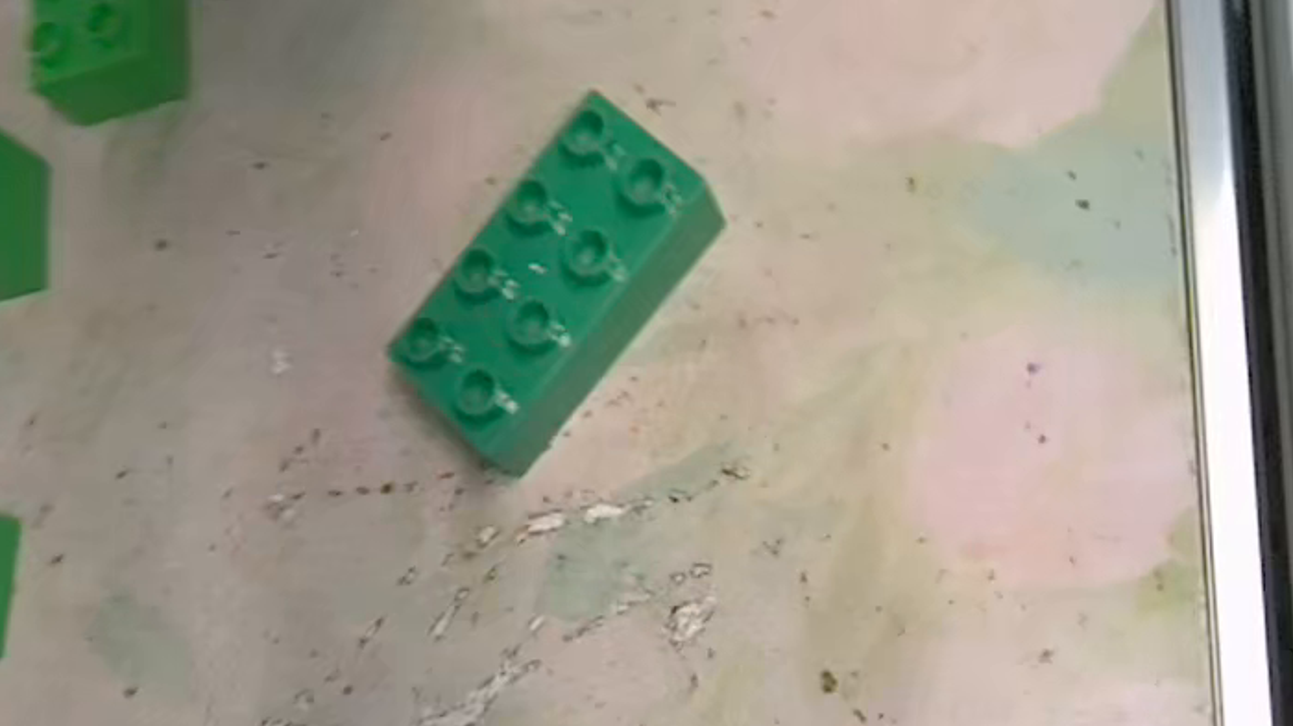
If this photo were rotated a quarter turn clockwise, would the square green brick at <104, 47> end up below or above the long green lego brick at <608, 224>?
Above.
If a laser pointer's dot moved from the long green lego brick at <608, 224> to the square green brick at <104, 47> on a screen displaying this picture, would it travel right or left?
Left.
